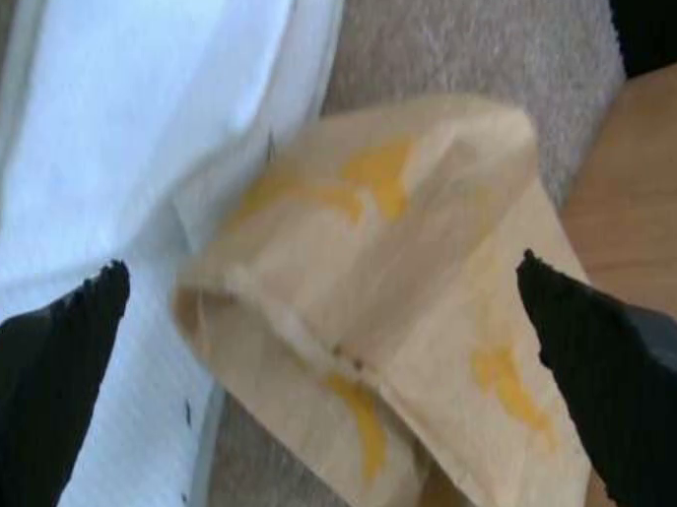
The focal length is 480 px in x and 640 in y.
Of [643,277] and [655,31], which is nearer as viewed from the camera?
[643,277]

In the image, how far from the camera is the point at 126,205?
0.510 ft

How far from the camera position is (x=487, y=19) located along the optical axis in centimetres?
31.9

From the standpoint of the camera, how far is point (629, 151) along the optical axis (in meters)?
0.37

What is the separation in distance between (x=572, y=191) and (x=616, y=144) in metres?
0.04

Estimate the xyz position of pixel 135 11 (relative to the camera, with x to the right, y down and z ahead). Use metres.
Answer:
(-0.067, -0.060, 0.155)

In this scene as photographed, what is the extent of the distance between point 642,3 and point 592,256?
19.3cm

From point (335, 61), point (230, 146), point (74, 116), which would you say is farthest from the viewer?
point (335, 61)

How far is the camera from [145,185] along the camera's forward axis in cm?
15.9

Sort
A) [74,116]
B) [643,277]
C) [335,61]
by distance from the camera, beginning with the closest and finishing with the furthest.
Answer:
[74,116] → [335,61] → [643,277]

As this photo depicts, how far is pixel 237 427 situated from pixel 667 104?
0.36 metres

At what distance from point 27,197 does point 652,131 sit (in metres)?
0.39

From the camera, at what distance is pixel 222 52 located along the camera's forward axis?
0.566 feet

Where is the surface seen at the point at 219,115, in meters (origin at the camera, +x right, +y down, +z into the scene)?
(-0.043, -0.038, 0.173)

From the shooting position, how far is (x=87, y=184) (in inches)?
5.79

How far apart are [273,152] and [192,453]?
9.4 centimetres

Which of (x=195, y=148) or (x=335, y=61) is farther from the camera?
(x=335, y=61)

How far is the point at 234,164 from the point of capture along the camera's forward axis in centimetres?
18.1

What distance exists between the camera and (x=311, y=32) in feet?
0.68

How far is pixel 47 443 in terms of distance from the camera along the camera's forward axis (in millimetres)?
80

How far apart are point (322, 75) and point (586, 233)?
0.686 ft

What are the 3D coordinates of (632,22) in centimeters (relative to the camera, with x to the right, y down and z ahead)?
(23.4, -13.9, 41.8)

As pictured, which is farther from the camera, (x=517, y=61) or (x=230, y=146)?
(x=517, y=61)
